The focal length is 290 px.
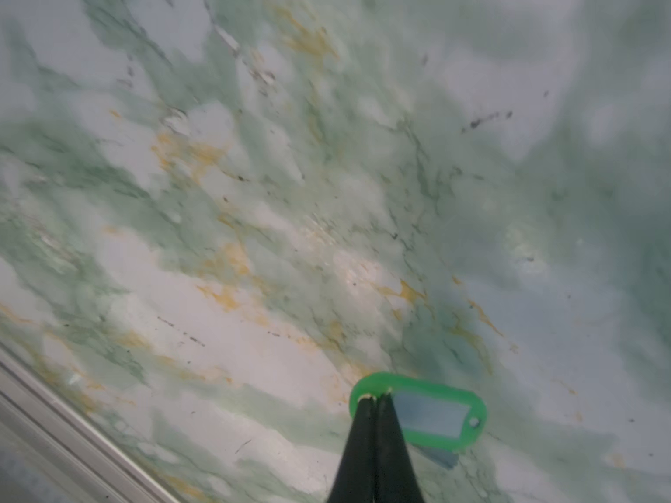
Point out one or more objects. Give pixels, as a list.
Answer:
- green key [431,415]

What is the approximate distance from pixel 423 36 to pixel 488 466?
0.545 feet

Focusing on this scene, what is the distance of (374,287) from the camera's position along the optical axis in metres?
0.12

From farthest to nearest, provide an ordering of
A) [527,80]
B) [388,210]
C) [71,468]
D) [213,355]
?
[71,468] → [213,355] → [388,210] → [527,80]

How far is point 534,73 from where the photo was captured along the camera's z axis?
3.04 inches

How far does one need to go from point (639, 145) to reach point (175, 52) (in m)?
0.15

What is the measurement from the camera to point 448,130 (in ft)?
0.29

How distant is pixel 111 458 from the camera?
0.751 feet

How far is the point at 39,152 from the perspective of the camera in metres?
0.15

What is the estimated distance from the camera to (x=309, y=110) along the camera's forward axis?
0.10 metres

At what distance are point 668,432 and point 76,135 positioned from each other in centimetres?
26.3

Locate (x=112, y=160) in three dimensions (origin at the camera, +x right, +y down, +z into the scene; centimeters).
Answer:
(-9.4, -3.7, 13.7)

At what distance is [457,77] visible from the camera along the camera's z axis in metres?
0.08

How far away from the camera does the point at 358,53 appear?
9.1 cm

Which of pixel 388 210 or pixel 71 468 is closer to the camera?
pixel 388 210

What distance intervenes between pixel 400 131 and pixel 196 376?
159 mm

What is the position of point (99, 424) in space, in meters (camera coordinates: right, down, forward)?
(-0.154, 0.106, 0.217)
